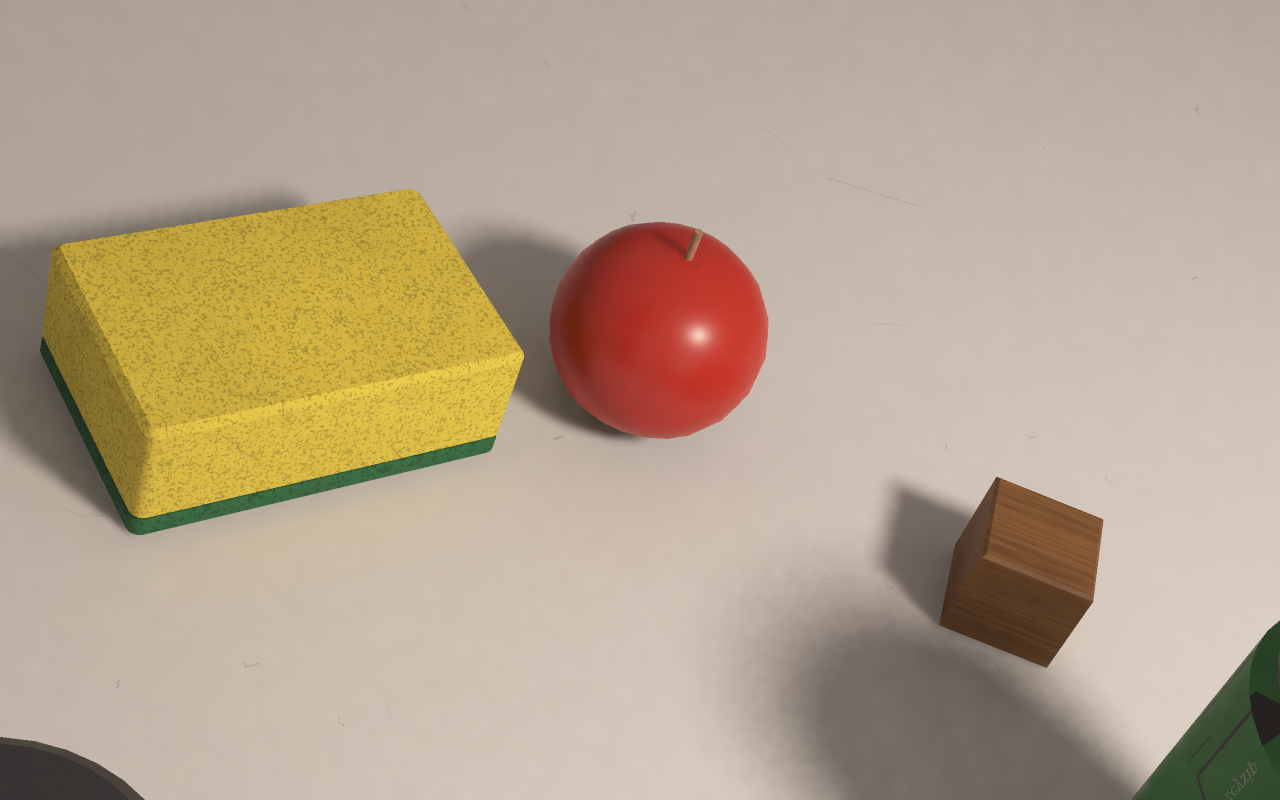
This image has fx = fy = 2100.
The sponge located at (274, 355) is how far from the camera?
21.8 inches.
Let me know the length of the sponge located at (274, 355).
4.7 inches.
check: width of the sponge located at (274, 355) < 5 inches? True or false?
True.
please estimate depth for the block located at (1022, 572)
23.2 inches.
